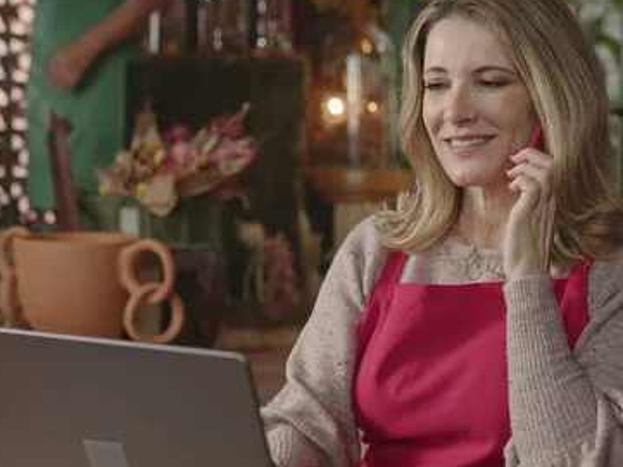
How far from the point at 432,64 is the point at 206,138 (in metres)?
1.86

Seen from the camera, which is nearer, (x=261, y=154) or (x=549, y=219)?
(x=549, y=219)

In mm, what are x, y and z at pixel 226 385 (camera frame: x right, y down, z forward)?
(-62, 111, 1023)

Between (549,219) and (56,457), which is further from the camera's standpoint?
(549,219)

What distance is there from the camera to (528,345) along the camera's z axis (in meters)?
1.41

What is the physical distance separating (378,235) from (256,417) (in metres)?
0.68

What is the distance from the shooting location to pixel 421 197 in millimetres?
1699

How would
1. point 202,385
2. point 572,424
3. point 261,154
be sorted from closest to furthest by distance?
point 202,385, point 572,424, point 261,154

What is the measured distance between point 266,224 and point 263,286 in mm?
350

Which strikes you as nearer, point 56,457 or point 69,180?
point 56,457

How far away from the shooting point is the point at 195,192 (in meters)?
3.33

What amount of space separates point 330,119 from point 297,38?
0.31 metres

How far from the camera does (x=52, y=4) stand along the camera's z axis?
3577 millimetres

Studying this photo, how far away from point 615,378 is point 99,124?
238 cm

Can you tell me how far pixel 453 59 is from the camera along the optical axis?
153 cm

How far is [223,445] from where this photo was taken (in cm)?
105

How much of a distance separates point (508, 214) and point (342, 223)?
3000 mm

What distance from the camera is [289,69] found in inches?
167

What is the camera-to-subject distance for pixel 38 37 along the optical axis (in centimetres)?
361

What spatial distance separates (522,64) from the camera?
1.51 metres

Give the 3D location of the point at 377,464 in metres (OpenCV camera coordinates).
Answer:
(0.07, 0.26, 1.60)

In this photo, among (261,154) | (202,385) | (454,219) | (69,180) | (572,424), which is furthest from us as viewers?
(261,154)

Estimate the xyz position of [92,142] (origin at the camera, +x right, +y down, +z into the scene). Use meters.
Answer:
(-0.56, -0.24, 3.62)
